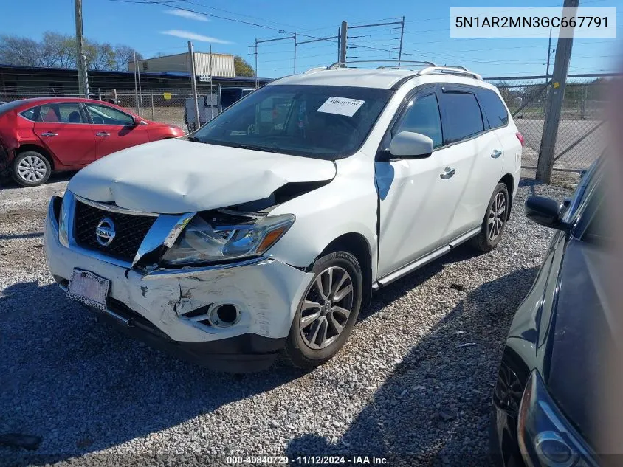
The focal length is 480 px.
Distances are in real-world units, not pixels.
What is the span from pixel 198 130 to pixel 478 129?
271 centimetres

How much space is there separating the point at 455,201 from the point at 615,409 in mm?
2887

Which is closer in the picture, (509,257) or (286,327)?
(286,327)

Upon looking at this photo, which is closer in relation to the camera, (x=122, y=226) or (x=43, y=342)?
(x=122, y=226)

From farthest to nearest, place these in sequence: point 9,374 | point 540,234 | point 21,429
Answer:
1. point 540,234
2. point 9,374
3. point 21,429

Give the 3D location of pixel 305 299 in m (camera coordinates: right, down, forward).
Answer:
(-0.03, 0.40, 2.88)

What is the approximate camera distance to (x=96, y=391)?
2.87m

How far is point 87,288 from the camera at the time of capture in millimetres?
2796

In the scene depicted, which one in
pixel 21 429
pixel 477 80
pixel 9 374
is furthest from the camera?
pixel 477 80

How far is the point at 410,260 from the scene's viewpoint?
12.6 feet

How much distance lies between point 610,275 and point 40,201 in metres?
7.71

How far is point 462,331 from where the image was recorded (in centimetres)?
365

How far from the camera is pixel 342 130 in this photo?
3.54 meters

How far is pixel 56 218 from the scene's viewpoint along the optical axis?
3229mm

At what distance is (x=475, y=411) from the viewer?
272cm

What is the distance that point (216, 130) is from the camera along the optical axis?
13.3ft

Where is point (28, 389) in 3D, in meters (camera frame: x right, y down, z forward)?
(-1.70, 0.94, 2.87)

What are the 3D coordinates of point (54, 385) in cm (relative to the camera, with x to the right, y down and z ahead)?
(-156, 93, 292)

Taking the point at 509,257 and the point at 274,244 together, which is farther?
the point at 509,257

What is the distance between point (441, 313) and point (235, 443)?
2.10 meters

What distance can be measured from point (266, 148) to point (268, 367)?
1582 millimetres

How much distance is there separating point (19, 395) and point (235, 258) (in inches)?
62.0

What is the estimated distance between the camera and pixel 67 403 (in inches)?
109
